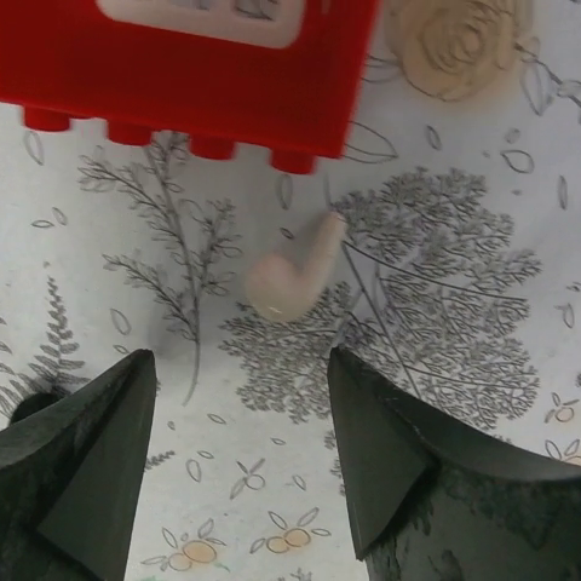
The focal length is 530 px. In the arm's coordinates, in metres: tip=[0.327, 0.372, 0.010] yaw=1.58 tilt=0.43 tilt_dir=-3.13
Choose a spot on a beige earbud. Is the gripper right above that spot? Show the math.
Beige earbud: at (282, 289)
Going straight down, the gripper lands at: (240, 352)
Offset right in the image ≈ 0.012 m
Offset up in the image ≈ 0.021 m
Image right, in the arm's axes = (cos(yaw), sin(yaw)) = (cos(1.58), sin(1.58)) = (-0.009, 1.000)
Image up, in the arm's axes = (-sin(yaw), cos(yaw)) = (-1.000, -0.009)
Move = offset right × image right + offset up × image up = 0.012 × (-0.009, 1.000) + 0.021 × (-1.000, -0.009) = (-0.021, 0.012) m
New position = tip + move = (0.327, 0.372) + (-0.021, 0.012) = (0.306, 0.384) m
Distance to move = √((-0.021)² + 0.012²) = 0.024 m
Lined up (within 0.02 m)? 0.024 ≥ 0.02, so no
